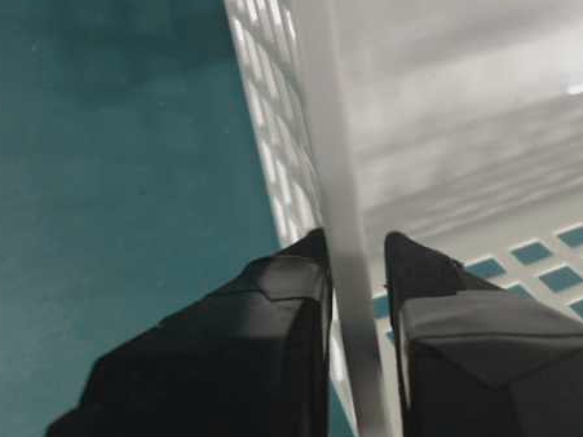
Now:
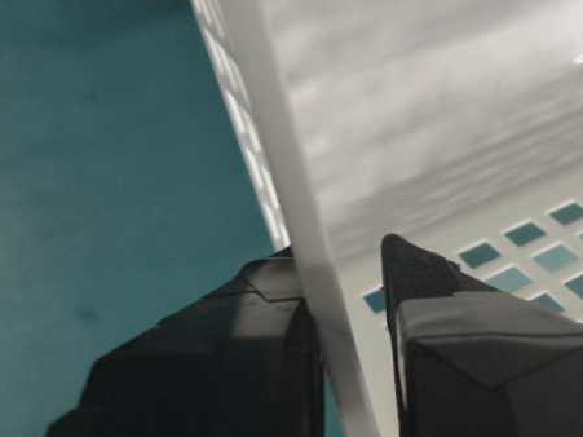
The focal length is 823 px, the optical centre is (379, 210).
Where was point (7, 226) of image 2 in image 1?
[68, 319]
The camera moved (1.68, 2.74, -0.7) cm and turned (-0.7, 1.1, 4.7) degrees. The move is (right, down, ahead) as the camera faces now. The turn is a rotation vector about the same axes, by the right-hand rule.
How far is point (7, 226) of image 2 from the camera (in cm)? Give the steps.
In image 1: (68, 319)
Lens distortion: small
Corrected for the turn = (68, 319) rotated by (0.7, -1.1, -4.7) degrees = (60, 335)
Disparity in y = 335 − 226 = 109 px
Pixels from centre = 335 − 210 = 125 px
Depth = (focal length × move down − pixels from centre × move ahead) ÷ disparity = (823 × 2.74 − 125 × (-0.7)) ÷ 109 = (2255.02 − (-87.5)) ÷ 109 = 2342.52 ÷ 109 = 21.5 cm
